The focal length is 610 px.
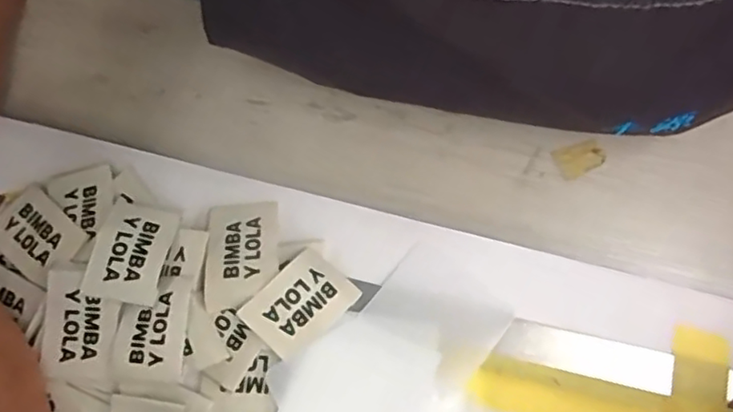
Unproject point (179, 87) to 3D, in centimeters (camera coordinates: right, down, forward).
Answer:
(-10.7, -6.8, 34.9)

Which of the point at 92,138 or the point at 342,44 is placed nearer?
the point at 342,44

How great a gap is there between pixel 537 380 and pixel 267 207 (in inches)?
5.95

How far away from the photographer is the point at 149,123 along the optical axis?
342 mm

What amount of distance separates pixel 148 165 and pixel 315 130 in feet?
0.30

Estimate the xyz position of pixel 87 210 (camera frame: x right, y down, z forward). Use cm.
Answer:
(-13.8, 0.2, 30.1)

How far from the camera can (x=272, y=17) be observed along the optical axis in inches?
10.45

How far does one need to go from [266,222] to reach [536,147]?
150 millimetres

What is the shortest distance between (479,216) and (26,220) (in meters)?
0.23

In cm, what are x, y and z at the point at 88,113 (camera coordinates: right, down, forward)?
(-15.7, -5.2, 34.5)

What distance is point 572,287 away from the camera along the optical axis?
0.974 feet

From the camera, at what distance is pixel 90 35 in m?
0.36

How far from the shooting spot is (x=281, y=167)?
332 mm

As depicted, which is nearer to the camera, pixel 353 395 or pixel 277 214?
pixel 353 395

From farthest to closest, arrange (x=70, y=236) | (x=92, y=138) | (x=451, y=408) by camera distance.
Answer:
1. (x=92, y=138)
2. (x=70, y=236)
3. (x=451, y=408)

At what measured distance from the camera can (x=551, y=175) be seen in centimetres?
32.4

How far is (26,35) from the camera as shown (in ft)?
1.21

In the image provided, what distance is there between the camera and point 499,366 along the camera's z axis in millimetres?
275

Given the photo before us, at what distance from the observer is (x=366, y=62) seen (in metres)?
0.28

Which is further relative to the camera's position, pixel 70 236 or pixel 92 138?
pixel 92 138

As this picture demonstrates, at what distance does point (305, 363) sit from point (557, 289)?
12.6 centimetres

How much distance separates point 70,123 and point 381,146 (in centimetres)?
17.5

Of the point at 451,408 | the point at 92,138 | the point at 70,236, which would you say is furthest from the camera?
the point at 92,138
